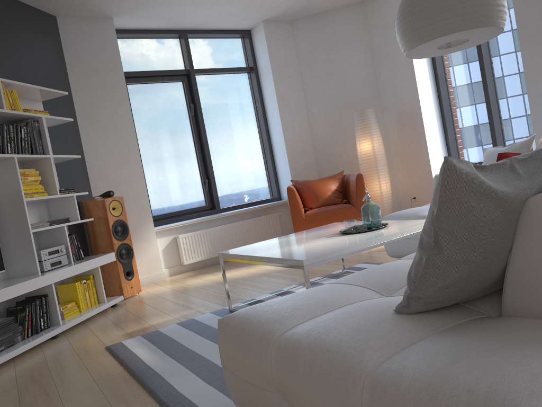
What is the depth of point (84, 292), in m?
4.13
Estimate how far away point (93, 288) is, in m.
4.27
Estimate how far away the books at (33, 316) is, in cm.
358.4
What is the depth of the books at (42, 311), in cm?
367.9
